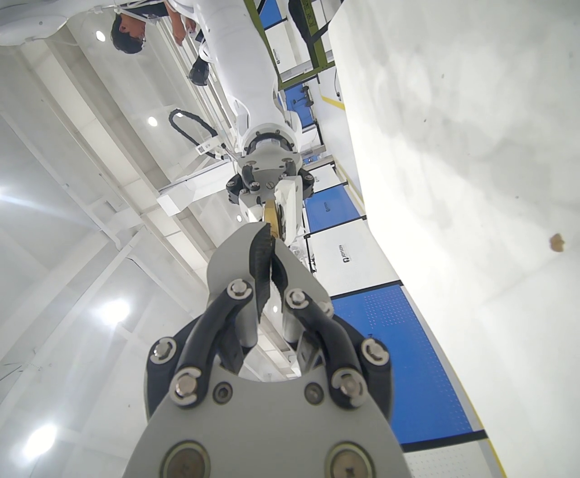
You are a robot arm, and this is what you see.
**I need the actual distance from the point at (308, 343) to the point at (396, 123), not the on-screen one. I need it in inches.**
14.3 inches

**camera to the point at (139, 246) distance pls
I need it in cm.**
340.8 centimetres

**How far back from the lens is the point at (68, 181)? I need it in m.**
2.736 metres

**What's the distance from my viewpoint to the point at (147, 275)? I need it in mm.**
3386 millimetres

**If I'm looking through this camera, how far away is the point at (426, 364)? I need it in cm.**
182.2 centimetres

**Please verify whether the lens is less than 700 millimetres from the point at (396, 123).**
Yes

